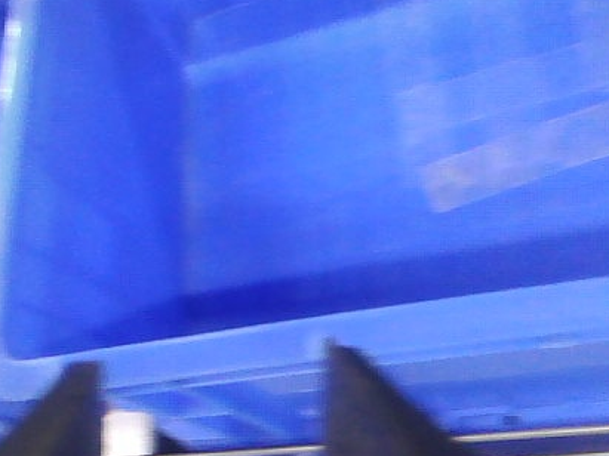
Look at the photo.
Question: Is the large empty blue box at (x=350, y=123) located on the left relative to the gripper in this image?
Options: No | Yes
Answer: No

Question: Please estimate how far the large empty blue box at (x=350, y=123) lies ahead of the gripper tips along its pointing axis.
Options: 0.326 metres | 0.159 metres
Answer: 0.326 metres

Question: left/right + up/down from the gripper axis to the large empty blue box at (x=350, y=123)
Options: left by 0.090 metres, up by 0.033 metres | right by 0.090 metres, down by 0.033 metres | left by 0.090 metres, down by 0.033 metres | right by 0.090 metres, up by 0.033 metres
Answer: right by 0.090 metres, down by 0.033 metres

